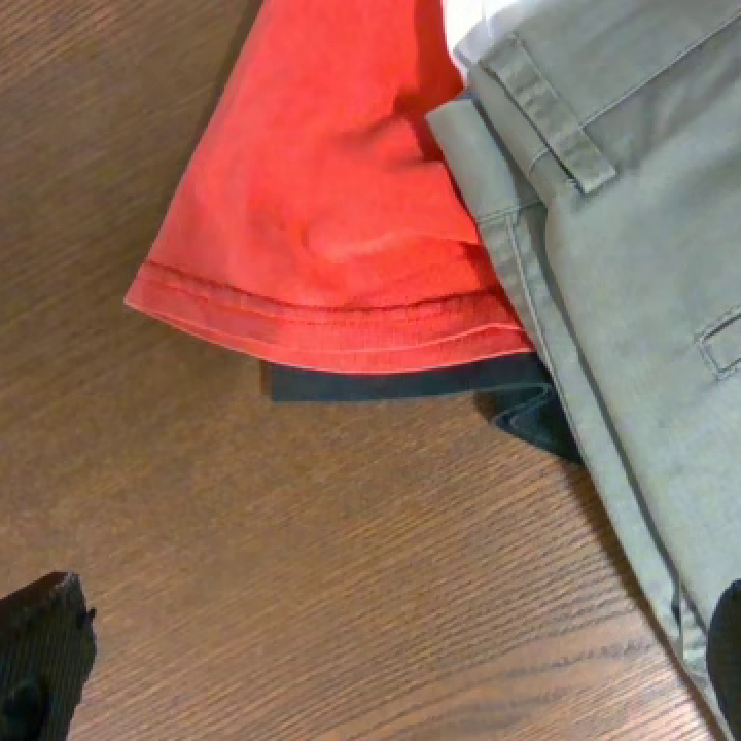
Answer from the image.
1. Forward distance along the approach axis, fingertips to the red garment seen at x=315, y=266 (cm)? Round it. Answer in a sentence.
Moving straight along its axis, the tool tip reaches the level of the red garment seen at x=315, y=266 after 14 cm.
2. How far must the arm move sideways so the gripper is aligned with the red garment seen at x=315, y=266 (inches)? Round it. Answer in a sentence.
The left/right gap between the gripper fingers and the red garment seen at x=315, y=266 measures 1 in to the left.
